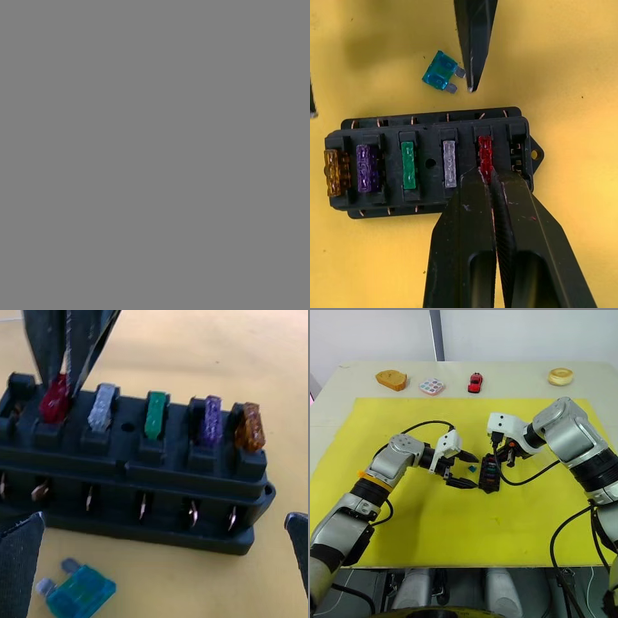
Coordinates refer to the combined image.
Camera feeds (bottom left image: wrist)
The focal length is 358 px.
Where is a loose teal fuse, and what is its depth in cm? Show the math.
Pixel: (75, 598)
Edge pixels: (52, 612), (95, 569)
Apparent size = √((95 − 52)² + (612 − 569)²) = 61 px
Real size ≈ 1.9 cm
Distance from the camera = focal length × real size ÷ apparent size = 358 × 1.9 ÷ 61 = 11.2 cm
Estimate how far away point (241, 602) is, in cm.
11.7
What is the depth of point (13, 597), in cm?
7.6
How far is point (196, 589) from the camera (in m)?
0.120
